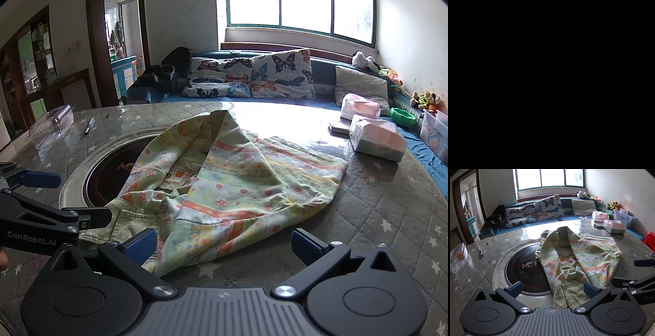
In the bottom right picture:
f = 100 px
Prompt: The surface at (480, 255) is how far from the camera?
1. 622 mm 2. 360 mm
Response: 2

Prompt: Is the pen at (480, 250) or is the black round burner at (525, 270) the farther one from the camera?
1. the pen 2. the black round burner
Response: 1

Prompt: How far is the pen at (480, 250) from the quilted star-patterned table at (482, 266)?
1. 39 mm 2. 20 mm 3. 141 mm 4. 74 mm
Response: 3

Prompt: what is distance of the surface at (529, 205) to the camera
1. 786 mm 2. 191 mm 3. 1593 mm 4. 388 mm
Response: 3

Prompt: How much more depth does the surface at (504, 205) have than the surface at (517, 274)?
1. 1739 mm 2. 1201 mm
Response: 2

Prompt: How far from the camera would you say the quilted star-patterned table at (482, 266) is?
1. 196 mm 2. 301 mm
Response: 2

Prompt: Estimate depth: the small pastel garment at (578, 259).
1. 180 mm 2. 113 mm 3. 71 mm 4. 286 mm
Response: 4

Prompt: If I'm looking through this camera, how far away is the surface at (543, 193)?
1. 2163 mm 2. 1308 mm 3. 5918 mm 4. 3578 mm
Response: 1

